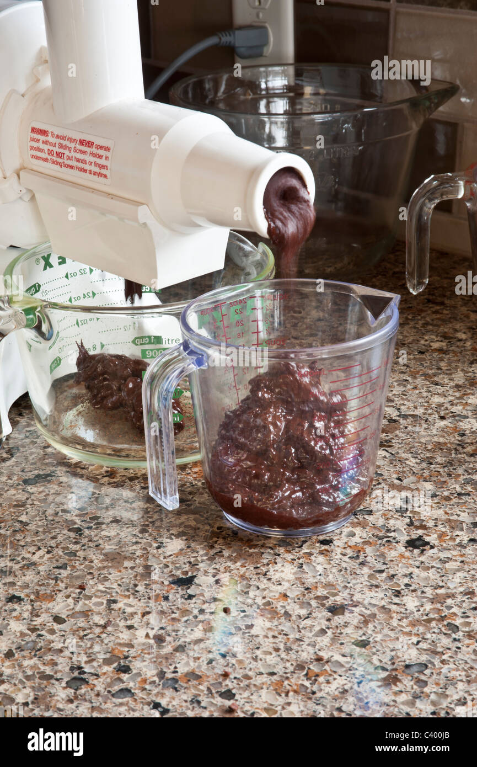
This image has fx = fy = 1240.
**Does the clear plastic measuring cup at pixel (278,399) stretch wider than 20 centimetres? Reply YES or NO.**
NO

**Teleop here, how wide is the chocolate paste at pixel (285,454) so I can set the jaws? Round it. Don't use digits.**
eight centimetres

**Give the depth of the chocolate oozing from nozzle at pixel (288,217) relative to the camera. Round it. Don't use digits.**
sixty-two centimetres

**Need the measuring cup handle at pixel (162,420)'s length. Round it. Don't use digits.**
eight centimetres

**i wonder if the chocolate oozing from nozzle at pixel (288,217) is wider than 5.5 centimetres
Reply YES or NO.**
NO

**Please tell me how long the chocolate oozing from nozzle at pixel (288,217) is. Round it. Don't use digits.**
six centimetres

